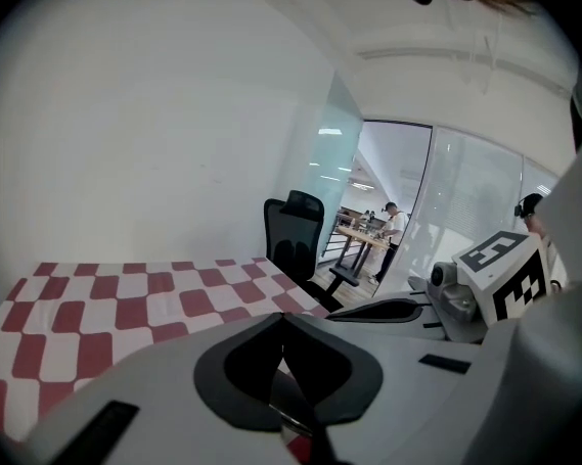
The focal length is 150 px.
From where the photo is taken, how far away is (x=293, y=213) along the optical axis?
1.077m

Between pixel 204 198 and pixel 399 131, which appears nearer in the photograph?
pixel 204 198

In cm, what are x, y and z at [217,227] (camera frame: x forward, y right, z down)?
(101.9, -51.8, -3.8)

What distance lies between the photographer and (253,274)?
48.1 cm

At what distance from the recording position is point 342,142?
158.4cm

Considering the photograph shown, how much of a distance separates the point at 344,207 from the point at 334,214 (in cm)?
133.9

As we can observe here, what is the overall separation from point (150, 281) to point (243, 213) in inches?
35.33

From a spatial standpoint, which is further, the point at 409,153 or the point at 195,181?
the point at 409,153

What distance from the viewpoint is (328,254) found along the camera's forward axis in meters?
3.201

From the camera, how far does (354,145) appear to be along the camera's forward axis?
1.775m

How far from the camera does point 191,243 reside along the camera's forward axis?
36.01 inches

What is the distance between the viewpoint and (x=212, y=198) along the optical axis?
922mm

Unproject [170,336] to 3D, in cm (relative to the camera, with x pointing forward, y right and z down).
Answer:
(19.1, -20.7, 18.1)

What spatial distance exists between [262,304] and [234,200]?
0.863 metres

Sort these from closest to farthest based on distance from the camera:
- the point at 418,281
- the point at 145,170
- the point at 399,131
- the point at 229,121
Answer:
the point at 145,170
the point at 229,121
the point at 418,281
the point at 399,131

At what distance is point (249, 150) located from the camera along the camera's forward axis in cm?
98.2

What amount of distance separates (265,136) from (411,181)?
2.375 m
